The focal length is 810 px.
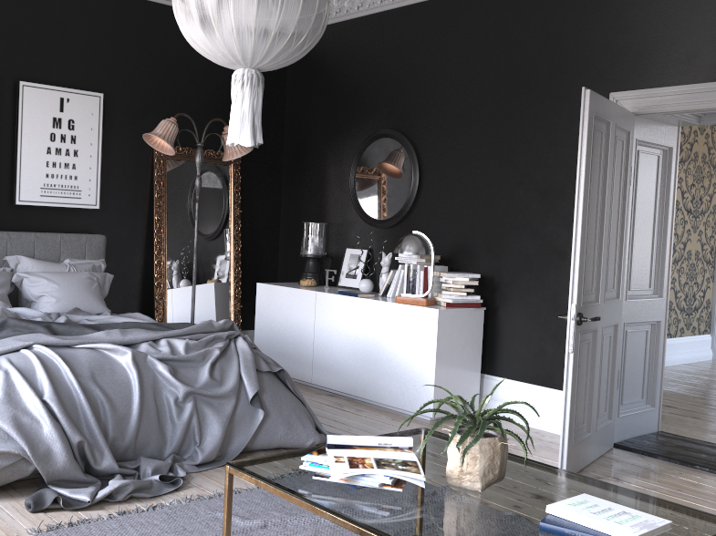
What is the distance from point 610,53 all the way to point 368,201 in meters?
2.66

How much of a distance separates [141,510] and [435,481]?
5.89 feet

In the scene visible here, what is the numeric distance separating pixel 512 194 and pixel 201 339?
279 centimetres

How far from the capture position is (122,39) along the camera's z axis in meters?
7.40

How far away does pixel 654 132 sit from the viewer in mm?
6002

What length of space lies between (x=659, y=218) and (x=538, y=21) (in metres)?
1.78

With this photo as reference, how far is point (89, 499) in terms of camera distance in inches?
157

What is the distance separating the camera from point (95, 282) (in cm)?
672

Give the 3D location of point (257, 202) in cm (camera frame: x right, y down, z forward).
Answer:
(-107, -69, 855)

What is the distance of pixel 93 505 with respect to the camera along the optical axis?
13.3 feet

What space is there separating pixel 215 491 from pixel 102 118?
165 inches

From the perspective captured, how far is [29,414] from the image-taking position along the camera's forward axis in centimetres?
421

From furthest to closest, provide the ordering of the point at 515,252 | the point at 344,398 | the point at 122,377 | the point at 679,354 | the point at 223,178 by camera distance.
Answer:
the point at 679,354 > the point at 223,178 > the point at 344,398 > the point at 515,252 > the point at 122,377

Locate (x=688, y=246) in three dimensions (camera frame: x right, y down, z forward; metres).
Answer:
(4.05, -0.26, 10.11)

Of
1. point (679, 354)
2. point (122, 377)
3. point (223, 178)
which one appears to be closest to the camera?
point (122, 377)

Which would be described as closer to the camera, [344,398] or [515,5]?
[515,5]

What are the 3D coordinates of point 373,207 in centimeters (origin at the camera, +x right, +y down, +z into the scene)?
(14, -57, 765)

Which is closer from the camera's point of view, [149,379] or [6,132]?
[149,379]

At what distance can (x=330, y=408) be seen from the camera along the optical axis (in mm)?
6569

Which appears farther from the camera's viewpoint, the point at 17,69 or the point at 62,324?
the point at 17,69

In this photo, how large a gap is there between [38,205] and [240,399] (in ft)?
10.0

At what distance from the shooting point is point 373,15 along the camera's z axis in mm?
7702

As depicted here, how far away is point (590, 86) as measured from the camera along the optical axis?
6.00 metres
